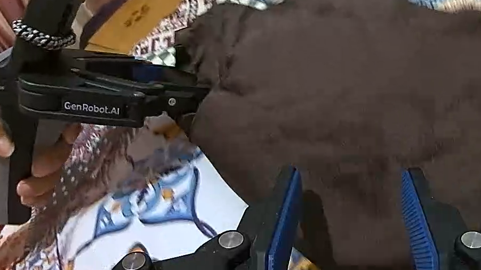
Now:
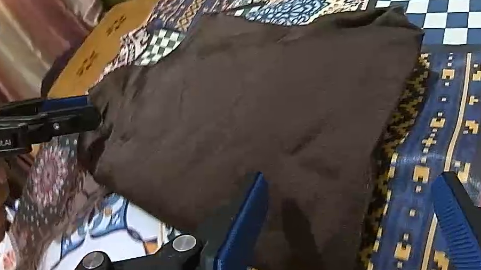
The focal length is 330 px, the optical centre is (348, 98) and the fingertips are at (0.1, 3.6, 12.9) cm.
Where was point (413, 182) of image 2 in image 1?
out of view
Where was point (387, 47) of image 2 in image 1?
out of view
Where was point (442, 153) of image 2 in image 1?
out of view
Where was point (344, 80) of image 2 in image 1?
out of view
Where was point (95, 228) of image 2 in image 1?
[148, 212]
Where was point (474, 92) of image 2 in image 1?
out of view
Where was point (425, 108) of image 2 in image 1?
out of view
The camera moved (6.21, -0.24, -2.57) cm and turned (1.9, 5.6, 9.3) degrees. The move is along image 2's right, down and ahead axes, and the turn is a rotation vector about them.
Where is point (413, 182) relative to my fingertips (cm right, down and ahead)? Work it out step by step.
Same point in image 1: out of view, so can't triangulate
Depth by eye ≈ 14.5 cm
Right of the camera ≈ 3.0 cm
Down from the camera ≈ 3.9 cm
From the fingertips = (right, down, depth) − fingertips = (3.0, 3.9, 14.5) − (0.1, 3.6, 12.9) = (2.9, 0.3, 1.6) cm
Is that point where the fingertips would close? maybe
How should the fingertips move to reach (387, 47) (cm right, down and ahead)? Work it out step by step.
Same point in image 1: out of view, so can't triangulate
Depth by eye ≈ 18.9 cm
Right of the camera = (x − centre x) × depth / focal length = (387 − 348) × 18.9 / 330 = 2.2 cm
Down from the camera = (y − centre y) × depth / focal length = (47 − 98) × 18.9 / 330 = -2.9 cm
From the fingertips = (right, down, depth) − fingertips = (2.2, -2.9, 18.9) − (0.1, 3.6, 12.9) = (2.1, -6.5, 6.0) cm
Is that point where the fingertips would close? no
